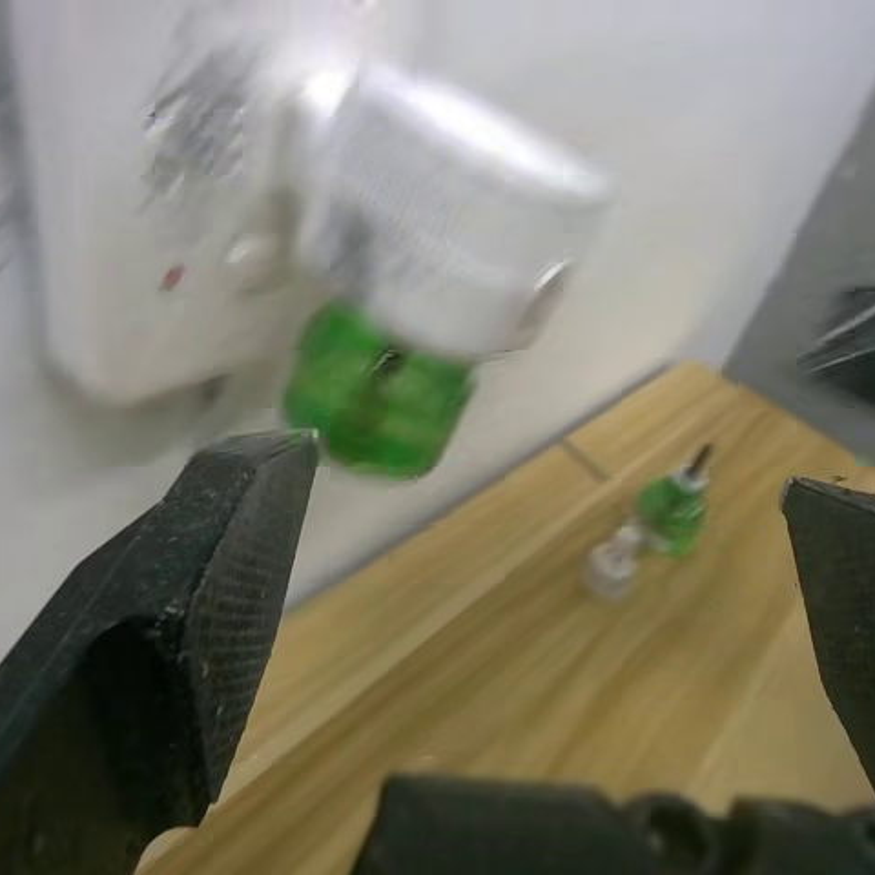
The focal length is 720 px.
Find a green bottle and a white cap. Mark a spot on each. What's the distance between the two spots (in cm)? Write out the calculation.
Green bottle: pixel (673, 502), depth ≈ 45.7 cm
White cap: pixel (474, 214), depth ≈ 12.9 cm
Gap in the image plane ≈ 14.3 cm
Depth gap = 45.7 − 12.9 = 32.8 cm
Distance = √(gap in the image plane² + depth gap²) = √(14.3² + 32.8²) = 35.8 cm
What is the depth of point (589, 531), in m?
0.43
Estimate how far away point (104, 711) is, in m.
0.06
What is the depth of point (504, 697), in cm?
33.3
